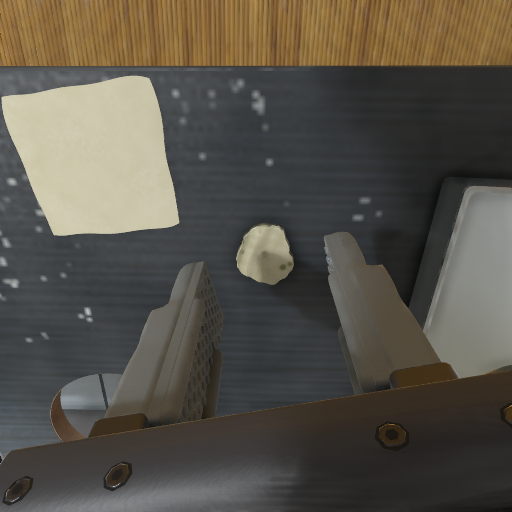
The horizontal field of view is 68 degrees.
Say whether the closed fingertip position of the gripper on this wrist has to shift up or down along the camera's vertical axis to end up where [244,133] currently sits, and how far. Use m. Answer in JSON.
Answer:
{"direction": "up", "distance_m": 0.064}

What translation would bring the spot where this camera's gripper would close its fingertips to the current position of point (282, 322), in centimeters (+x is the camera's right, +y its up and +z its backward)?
(0.9, -2.9, -6.5)

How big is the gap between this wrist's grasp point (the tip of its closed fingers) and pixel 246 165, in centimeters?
5.8

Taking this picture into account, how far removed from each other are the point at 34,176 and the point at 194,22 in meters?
0.278

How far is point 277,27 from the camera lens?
37.8cm

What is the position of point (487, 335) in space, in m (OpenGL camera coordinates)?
(0.133, -0.046, -0.218)

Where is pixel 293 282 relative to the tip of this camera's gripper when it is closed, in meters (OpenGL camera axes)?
(0.014, -0.005, -0.053)

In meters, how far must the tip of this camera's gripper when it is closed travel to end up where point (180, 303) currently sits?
0.043

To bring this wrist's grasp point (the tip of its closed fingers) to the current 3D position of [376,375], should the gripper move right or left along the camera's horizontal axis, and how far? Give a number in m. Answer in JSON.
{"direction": "right", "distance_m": 0.019}

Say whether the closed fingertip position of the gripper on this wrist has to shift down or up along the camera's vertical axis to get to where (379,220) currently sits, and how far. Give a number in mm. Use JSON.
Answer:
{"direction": "up", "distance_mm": 27}

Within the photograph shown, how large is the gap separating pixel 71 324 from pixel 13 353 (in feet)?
0.149

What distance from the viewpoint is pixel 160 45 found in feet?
1.266

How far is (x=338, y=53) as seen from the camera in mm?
387

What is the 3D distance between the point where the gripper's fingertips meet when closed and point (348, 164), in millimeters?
68

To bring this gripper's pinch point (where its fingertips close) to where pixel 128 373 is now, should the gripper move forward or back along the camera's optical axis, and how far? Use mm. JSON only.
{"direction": "back", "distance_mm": 55}

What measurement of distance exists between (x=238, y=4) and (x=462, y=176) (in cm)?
30.3

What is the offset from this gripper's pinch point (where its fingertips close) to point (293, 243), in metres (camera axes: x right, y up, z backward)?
(0.013, 0.015, -0.043)

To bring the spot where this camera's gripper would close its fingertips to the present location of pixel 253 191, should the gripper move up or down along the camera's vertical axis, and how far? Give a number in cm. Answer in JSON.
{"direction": "up", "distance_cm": 4.0}

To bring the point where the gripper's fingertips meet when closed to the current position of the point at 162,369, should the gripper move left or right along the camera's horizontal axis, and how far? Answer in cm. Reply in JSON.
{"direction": "left", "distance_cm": 3.0}

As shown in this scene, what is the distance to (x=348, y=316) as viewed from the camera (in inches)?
3.89
